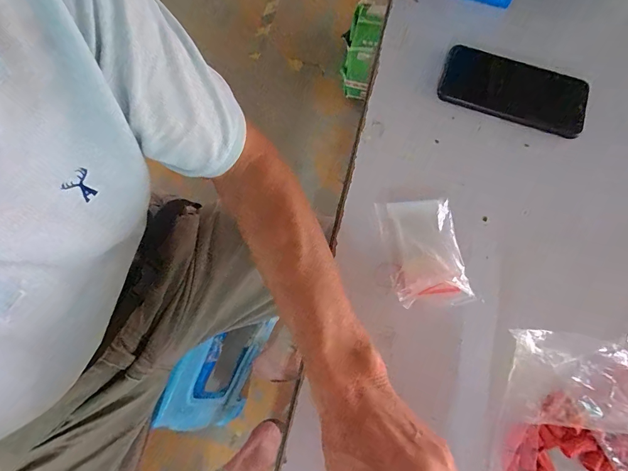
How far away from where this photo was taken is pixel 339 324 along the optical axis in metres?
0.285

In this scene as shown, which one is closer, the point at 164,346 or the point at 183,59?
the point at 183,59

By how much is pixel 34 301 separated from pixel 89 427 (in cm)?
22.4

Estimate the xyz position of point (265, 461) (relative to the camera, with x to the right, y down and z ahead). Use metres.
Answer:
(-0.095, 0.439, 0.695)

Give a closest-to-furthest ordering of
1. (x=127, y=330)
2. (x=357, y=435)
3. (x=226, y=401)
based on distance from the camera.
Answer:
1. (x=357, y=435)
2. (x=127, y=330)
3. (x=226, y=401)

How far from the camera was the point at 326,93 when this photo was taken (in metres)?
1.394

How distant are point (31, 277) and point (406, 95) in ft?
1.368

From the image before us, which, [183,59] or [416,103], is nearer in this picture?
[183,59]

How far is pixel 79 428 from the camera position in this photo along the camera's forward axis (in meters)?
0.402

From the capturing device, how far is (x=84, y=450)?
1.386ft

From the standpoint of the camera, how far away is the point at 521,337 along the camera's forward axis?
0.932ft

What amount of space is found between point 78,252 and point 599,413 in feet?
1.437

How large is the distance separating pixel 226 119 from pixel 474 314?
274 millimetres

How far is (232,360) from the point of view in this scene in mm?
967

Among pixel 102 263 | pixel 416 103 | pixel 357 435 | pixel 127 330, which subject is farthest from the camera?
pixel 416 103

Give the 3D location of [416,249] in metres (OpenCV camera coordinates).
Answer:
(0.100, 0.014, 0.347)

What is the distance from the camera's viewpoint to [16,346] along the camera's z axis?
0.882 feet

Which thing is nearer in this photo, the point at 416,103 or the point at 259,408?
the point at 416,103

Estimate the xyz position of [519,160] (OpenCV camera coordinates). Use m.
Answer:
(0.250, -0.091, 0.435)

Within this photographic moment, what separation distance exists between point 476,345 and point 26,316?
36.9 centimetres

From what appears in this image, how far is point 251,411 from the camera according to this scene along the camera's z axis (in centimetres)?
101.0

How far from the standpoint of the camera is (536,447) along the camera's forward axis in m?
0.293

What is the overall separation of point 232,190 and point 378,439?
0.805 feet
